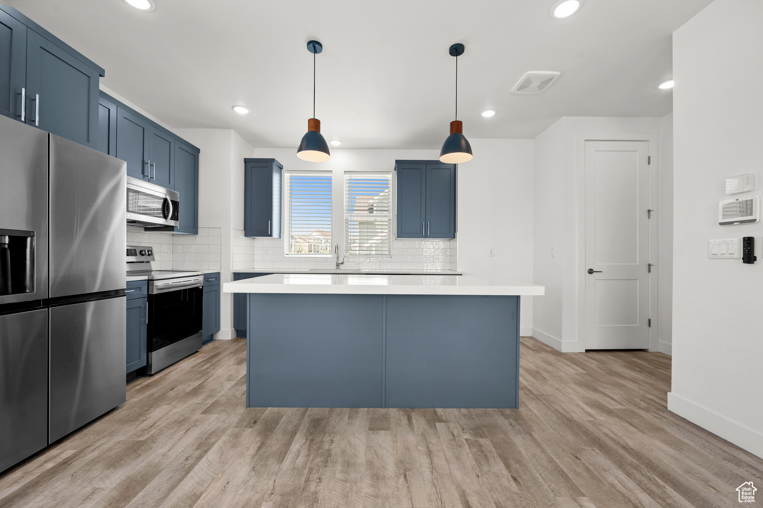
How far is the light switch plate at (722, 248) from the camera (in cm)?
203.1
